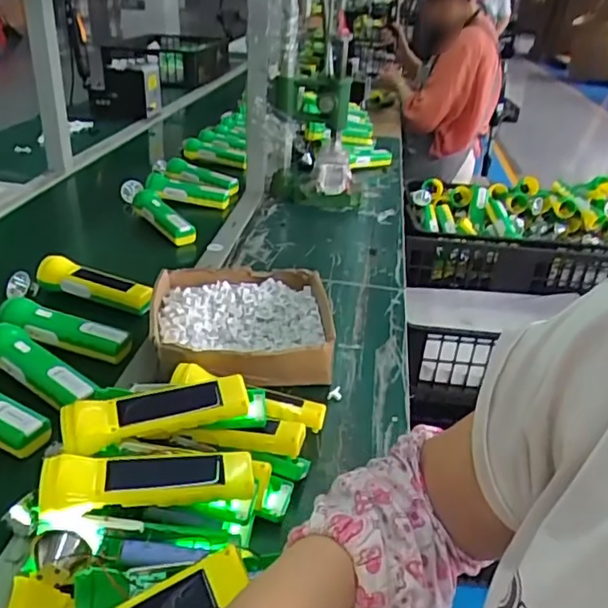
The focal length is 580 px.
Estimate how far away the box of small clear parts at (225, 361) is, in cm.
73.5
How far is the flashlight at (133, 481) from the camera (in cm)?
47.0
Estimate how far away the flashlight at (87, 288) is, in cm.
80.9
